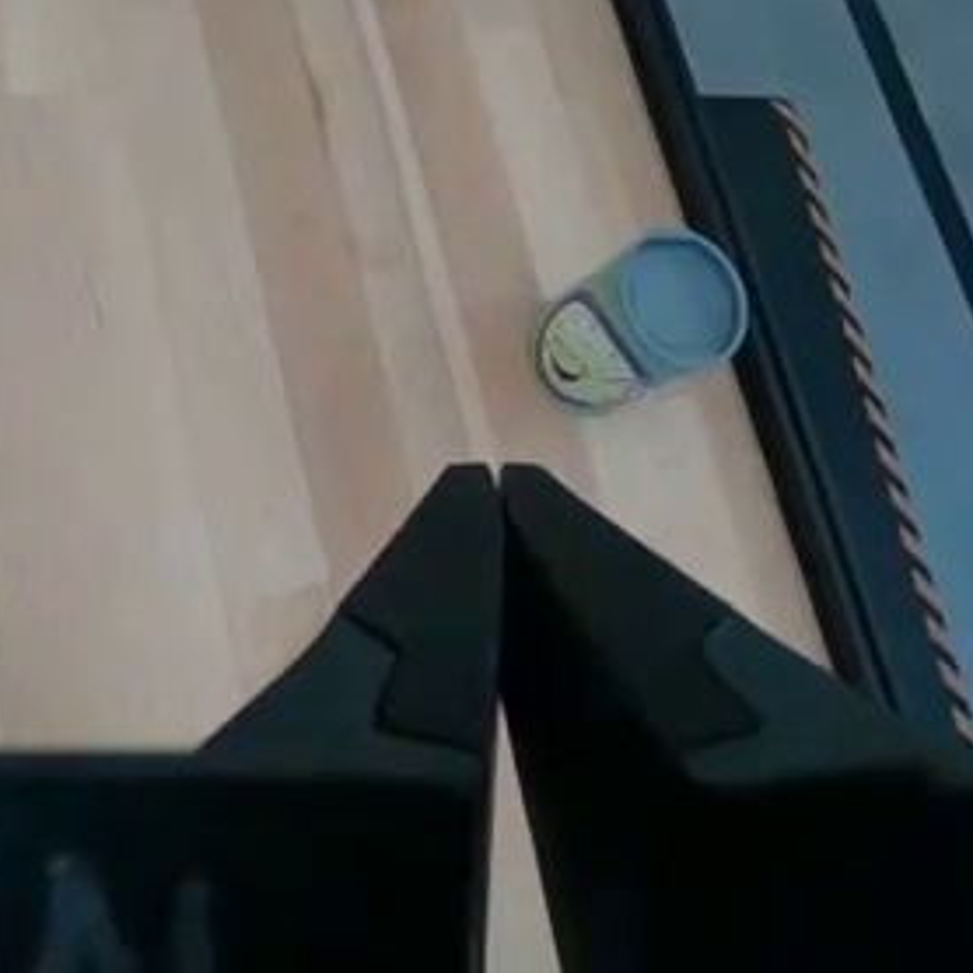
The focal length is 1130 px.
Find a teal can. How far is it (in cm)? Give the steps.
Location: (642, 327)
Edges: (552, 387), (732, 266)
Size in the image = √((732 - 552)² + (387 - 266)²) = 217 px
Physical size ≈ 9.8 cm
Depth = focal length × physical size / size in the image = 1130 × 9.8 / 217 = 51.0 cm
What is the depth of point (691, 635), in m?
0.071
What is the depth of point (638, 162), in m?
0.612
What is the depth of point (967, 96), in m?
1.996
